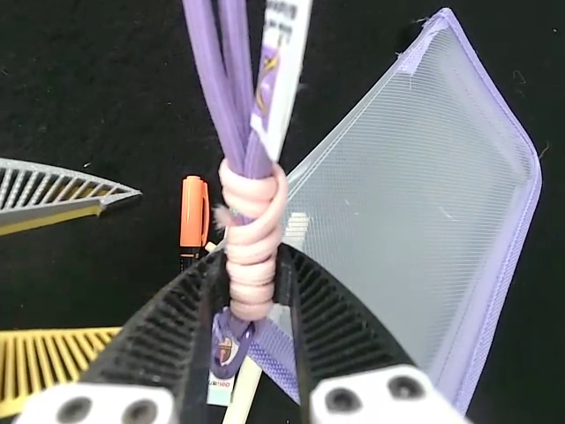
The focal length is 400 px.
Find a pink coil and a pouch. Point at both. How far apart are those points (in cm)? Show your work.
Pink coil: at (252, 212), depth ~ 7.9 cm
Pouch: at (415, 202), depth ~ 20.2 cm
Gap across the image ~ 7.5 cm
Depth gap = 20.2 - 7.9 = 12.3 cm
Distance = sqrt(gap across the image**2 + depth gap**2) = sqrt(7.5**2 + 12.3**2) = 14.4 cm
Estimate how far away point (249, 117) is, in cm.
7.4
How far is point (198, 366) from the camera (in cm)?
6.8
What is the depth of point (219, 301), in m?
0.09
